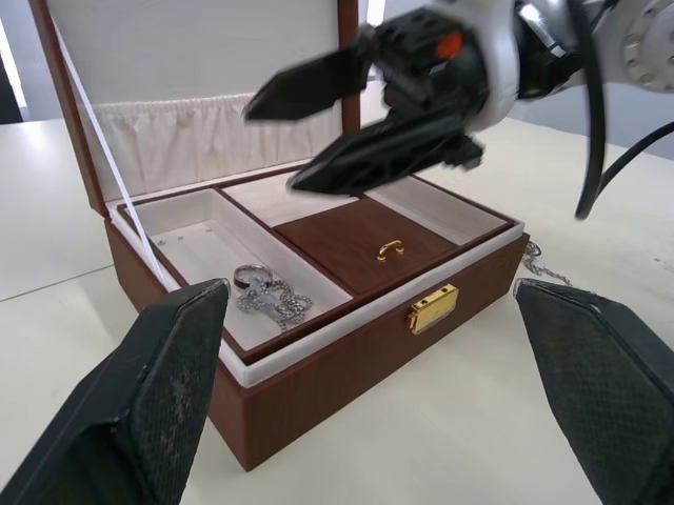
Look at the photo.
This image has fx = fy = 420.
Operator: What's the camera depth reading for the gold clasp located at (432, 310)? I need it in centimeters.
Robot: 21.9
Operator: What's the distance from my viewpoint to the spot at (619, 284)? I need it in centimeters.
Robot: 33.1
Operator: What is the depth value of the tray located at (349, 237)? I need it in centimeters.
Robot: 24.3
